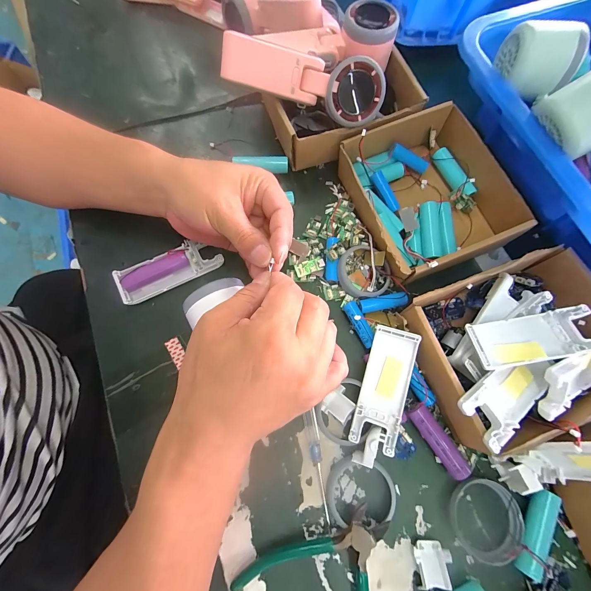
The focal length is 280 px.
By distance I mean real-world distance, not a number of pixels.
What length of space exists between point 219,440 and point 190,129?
38.3 centimetres

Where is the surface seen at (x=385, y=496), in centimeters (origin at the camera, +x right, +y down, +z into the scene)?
(7.8, 17.4, 24.2)

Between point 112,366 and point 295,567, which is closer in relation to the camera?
point 295,567

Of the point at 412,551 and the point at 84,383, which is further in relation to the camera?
the point at 84,383

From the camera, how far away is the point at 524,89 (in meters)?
0.269

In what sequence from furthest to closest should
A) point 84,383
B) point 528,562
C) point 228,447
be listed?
point 84,383, point 528,562, point 228,447

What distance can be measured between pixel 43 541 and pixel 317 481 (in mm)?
323

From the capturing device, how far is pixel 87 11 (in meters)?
0.427

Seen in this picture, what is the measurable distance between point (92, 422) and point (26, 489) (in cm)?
8.9

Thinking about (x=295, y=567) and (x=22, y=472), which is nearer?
(x=295, y=567)

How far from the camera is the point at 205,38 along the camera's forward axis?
423 mm

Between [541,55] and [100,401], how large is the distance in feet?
1.994

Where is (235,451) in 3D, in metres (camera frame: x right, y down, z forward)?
(-0.038, 0.100, 0.180)

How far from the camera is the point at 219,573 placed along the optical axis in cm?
21.9

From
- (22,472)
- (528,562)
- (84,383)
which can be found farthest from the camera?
(84,383)

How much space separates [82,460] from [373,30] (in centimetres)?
58.8

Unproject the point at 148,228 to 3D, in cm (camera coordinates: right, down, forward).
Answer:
(-16.5, -7.5, 31.3)

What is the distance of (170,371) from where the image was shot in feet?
0.879

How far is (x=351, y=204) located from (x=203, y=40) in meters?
0.358

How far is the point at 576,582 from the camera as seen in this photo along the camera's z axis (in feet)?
0.756

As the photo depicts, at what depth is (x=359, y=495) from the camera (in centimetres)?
24.4

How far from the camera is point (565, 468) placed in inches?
8.58

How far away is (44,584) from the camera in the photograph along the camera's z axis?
11.99 inches
